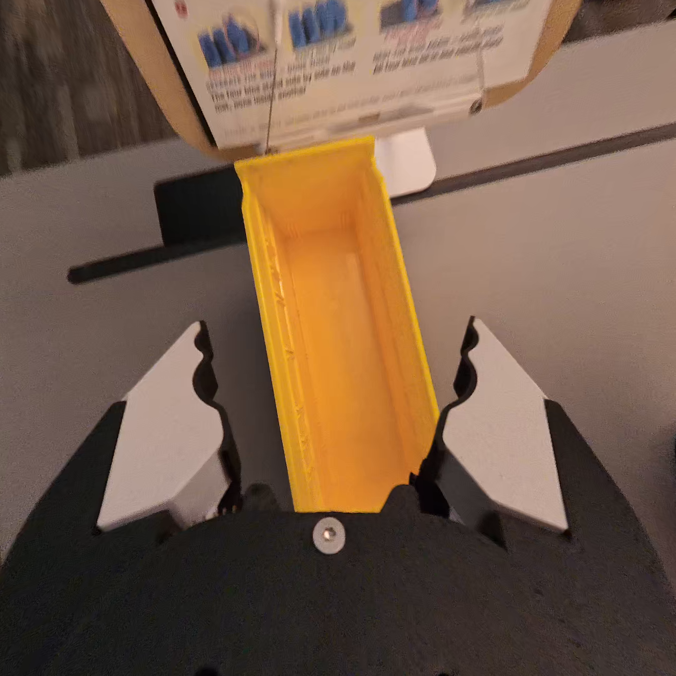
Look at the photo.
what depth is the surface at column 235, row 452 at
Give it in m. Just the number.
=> 0.078
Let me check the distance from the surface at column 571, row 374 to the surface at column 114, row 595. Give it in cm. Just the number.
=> 46.2
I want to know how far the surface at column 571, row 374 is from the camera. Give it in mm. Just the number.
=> 363
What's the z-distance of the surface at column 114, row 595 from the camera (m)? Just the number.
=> 0.044
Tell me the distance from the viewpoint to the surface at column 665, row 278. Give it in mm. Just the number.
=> 374
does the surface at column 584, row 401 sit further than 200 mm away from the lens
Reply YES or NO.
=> YES
